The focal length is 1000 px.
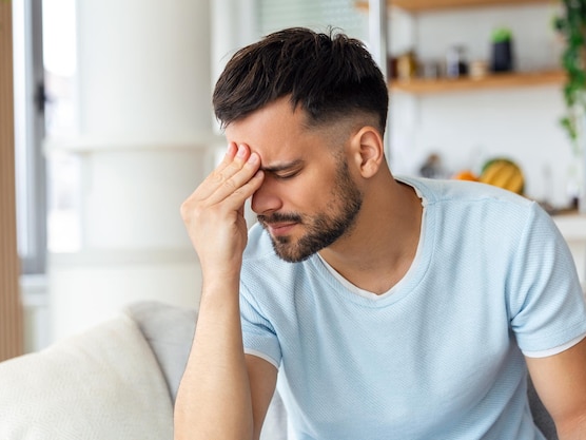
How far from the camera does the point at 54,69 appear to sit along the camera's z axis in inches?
217

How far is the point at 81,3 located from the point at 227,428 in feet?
5.41

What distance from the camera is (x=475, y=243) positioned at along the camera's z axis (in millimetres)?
1669

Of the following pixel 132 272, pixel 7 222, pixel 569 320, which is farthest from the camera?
pixel 7 222

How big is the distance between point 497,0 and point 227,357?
4433 mm

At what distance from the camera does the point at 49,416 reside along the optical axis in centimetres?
160

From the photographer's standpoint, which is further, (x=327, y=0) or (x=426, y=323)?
(x=327, y=0)

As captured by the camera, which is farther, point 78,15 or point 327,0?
point 327,0

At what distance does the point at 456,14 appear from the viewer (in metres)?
5.81

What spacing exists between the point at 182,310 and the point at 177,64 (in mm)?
1035

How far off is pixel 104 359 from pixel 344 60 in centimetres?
68

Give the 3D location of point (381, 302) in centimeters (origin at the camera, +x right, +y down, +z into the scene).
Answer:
(15, 14, 166)

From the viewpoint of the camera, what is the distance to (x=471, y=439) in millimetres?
1697

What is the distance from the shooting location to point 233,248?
162cm

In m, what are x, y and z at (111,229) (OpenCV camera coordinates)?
(-0.52, 0.03, 2.84)

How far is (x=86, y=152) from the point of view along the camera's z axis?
2.85m

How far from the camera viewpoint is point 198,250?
5.41 feet

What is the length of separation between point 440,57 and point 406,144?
540 mm

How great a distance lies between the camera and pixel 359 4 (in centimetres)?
559

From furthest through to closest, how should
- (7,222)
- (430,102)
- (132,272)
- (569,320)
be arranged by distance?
(430,102) → (7,222) → (132,272) → (569,320)

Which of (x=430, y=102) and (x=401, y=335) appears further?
(x=430, y=102)

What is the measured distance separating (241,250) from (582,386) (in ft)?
1.93

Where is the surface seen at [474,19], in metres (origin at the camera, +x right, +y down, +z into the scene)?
(1.05, -1.16, 5.78)
